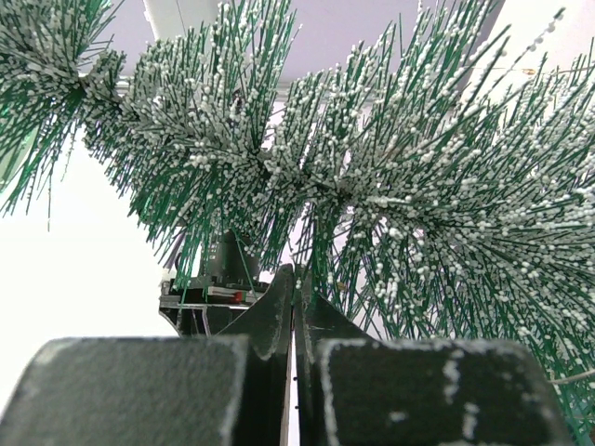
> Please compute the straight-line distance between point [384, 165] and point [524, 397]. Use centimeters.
Around 8.6 cm, point to point.
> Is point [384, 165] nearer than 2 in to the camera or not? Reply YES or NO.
NO
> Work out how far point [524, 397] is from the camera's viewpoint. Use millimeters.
Its depth is about 31 mm.
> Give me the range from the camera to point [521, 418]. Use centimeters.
Its depth is about 3.0 cm.
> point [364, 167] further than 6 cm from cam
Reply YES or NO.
YES
